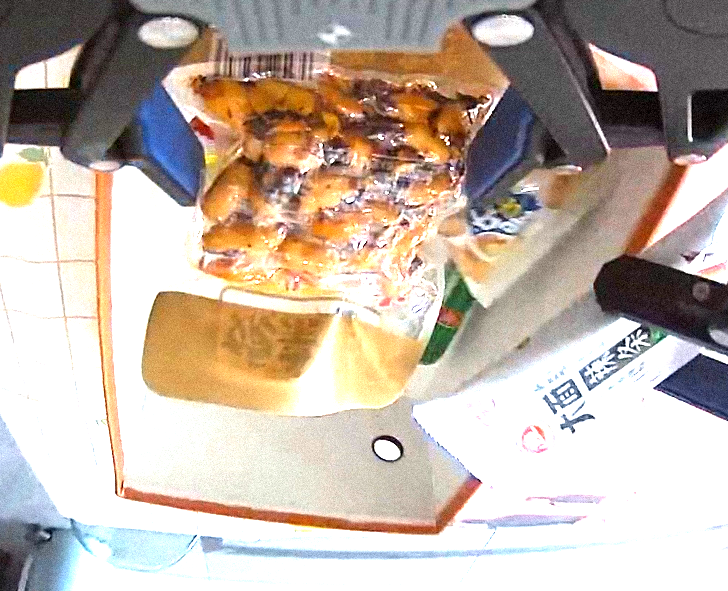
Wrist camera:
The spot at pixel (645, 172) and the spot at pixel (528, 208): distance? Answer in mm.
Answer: approx. 56 millimetres
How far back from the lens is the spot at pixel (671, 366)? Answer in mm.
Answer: approx. 183 millimetres
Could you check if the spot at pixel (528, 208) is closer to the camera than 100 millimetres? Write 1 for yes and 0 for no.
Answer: 0
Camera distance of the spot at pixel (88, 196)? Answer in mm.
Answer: approx. 301 millimetres
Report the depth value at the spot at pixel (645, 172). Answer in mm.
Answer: approx. 212 millimetres
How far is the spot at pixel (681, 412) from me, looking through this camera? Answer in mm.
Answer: approx. 475 millimetres
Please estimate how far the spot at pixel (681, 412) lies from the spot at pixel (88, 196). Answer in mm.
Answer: approx. 521 millimetres
